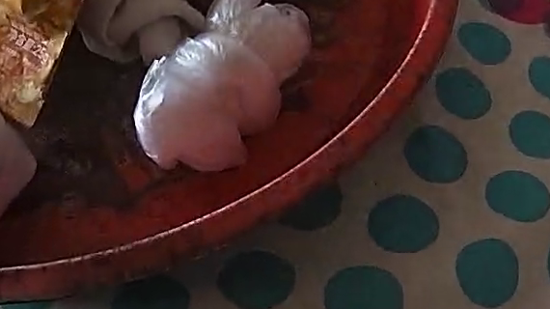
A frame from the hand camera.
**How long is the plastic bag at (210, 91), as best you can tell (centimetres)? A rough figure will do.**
approx. 7 centimetres

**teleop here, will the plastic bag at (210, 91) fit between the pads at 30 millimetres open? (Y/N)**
N

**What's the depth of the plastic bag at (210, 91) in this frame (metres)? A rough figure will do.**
approx. 0.19 metres

